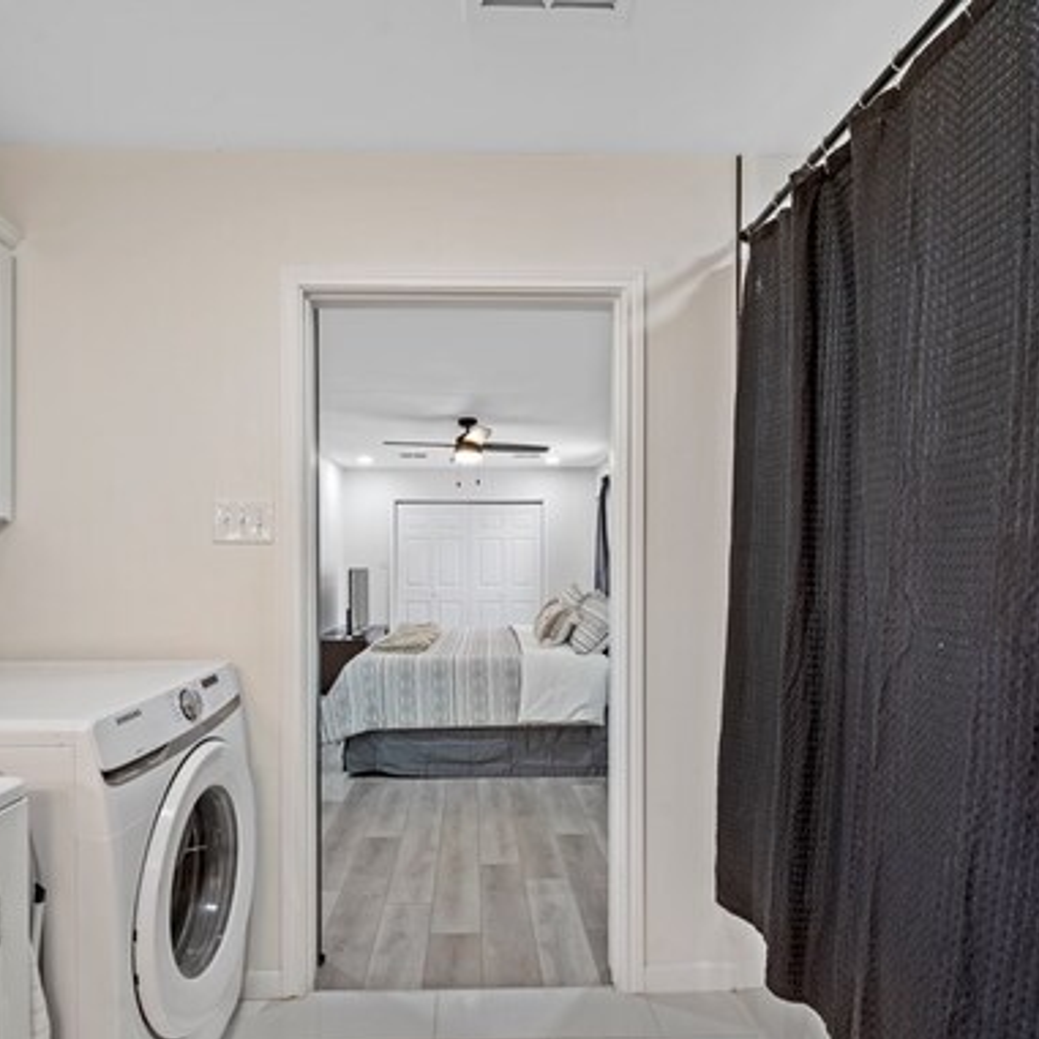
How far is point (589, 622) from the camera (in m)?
4.203
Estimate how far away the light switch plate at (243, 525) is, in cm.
185.1
